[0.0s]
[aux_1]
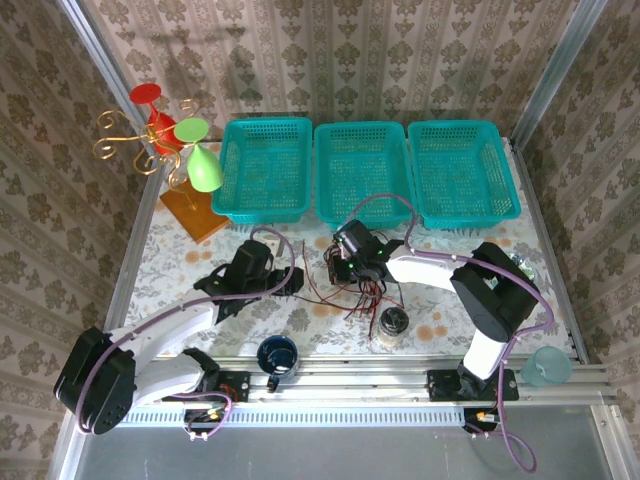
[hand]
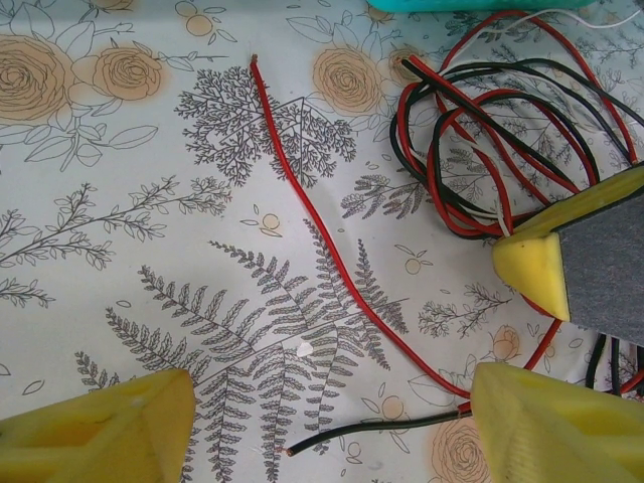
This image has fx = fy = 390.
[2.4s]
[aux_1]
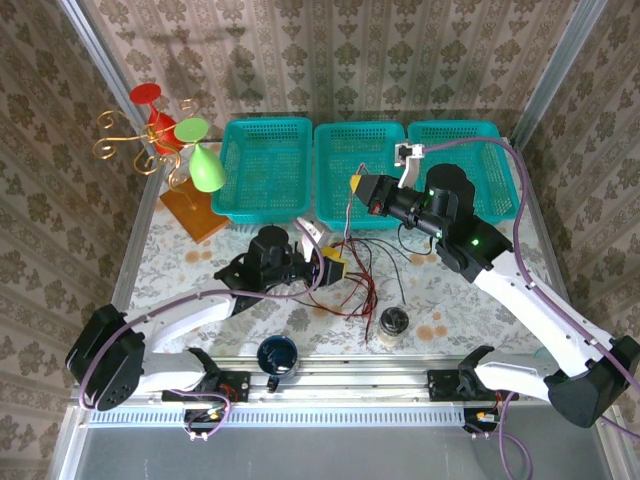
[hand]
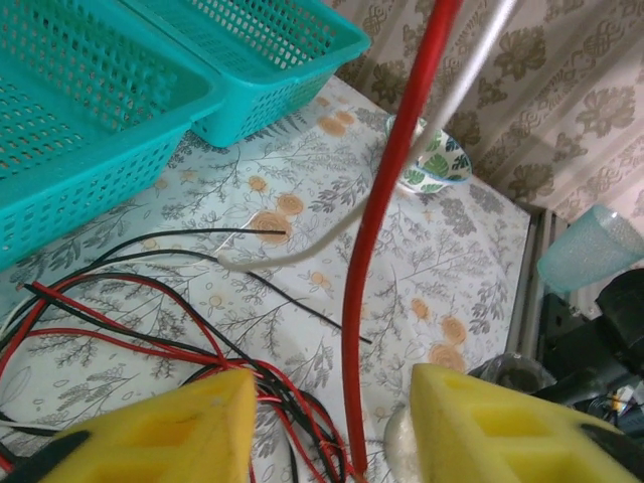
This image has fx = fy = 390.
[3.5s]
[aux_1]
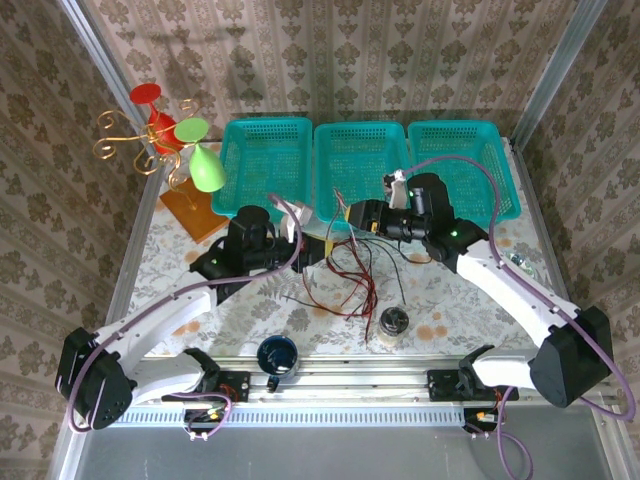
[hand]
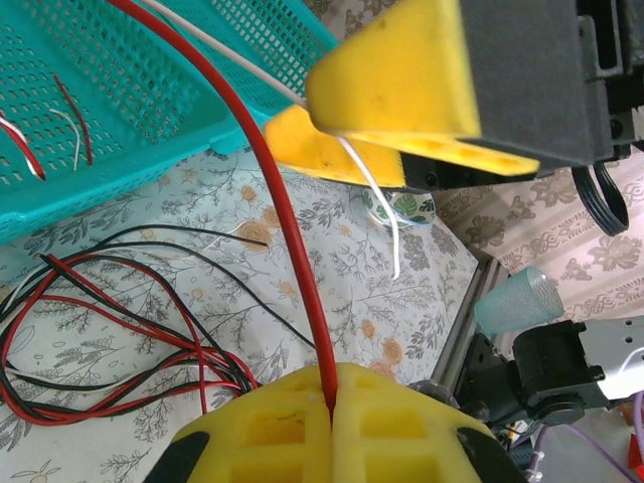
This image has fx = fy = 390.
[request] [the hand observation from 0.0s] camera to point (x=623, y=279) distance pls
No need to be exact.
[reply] The camera is 129 mm from point (x=623, y=279).
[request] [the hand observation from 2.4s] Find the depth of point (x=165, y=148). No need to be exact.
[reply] The camera is 290 mm from point (x=165, y=148).
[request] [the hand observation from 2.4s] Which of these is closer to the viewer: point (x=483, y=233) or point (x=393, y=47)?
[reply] I'd say point (x=483, y=233).
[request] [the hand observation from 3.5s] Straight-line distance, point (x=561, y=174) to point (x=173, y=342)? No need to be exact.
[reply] It's about 598 mm.
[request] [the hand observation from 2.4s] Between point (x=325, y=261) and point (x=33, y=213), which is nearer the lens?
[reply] Looks like point (x=33, y=213).
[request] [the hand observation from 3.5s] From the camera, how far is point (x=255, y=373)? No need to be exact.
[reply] The depth is 335 mm.
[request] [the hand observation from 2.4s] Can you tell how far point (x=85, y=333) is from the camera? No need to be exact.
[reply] That's 245 mm.
